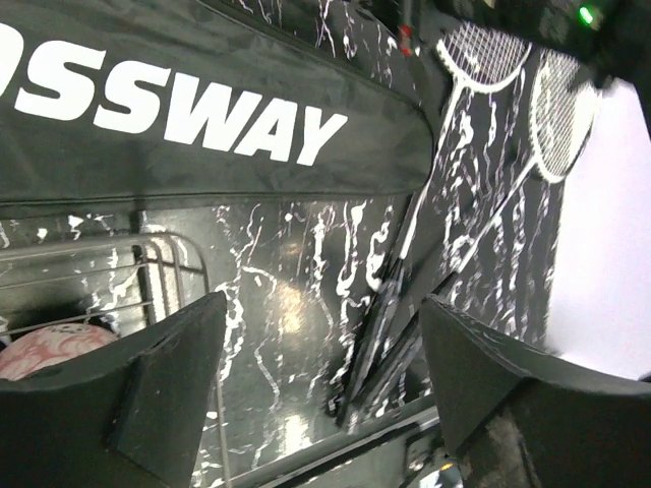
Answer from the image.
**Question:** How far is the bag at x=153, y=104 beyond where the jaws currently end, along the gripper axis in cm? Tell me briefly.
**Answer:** Looks like 19 centimeters.

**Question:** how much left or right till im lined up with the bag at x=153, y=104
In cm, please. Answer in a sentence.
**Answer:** It comes to 13 centimeters to the left.

